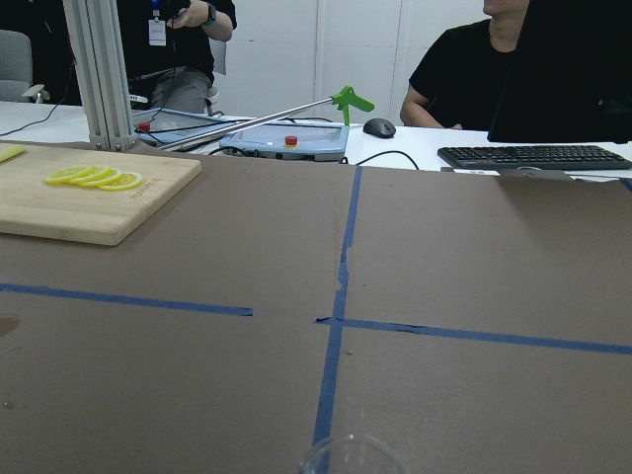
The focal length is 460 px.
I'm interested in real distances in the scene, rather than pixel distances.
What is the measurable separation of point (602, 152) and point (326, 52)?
1.67 metres

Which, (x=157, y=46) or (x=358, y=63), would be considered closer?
(x=157, y=46)

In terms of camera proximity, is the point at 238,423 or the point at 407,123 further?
the point at 407,123

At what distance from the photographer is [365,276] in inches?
17.52

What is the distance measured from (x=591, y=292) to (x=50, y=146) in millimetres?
785

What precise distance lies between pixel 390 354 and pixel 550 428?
4.50 inches

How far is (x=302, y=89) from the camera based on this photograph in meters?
2.57

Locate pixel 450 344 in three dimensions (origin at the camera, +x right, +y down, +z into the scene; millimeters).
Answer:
(106, 86, 362)

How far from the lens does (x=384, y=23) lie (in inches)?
93.23

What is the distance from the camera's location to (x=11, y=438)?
0.887 ft

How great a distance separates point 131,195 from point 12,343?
0.25 meters

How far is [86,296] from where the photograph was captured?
0.40 metres

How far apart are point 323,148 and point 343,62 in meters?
1.61

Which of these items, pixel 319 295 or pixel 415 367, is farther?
pixel 319 295

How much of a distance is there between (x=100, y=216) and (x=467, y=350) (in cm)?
39.6

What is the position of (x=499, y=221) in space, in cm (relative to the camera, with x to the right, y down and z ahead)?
(22.6, -1.7, 56.7)

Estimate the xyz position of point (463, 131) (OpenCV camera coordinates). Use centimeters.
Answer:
(43.3, -30.7, 135.2)

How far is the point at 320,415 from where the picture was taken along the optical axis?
11.62 inches

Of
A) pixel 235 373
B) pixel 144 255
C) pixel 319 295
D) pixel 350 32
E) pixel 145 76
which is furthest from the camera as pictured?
pixel 350 32

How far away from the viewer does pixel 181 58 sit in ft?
5.42

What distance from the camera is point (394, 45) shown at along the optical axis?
2413 mm

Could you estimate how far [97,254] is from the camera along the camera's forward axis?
461 mm

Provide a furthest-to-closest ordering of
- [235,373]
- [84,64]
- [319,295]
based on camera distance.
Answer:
[84,64] > [319,295] > [235,373]
